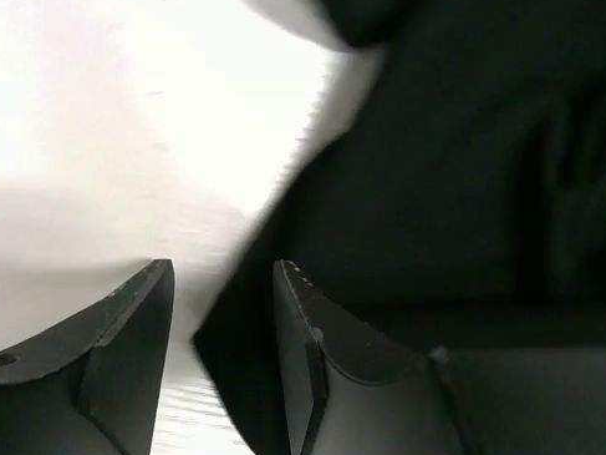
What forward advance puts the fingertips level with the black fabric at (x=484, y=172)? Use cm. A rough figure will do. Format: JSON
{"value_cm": 4}
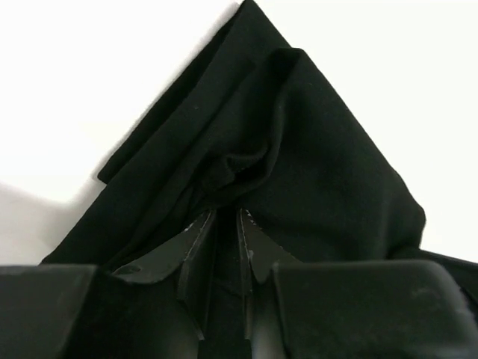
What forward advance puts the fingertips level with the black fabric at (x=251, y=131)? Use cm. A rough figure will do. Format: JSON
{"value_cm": 4}
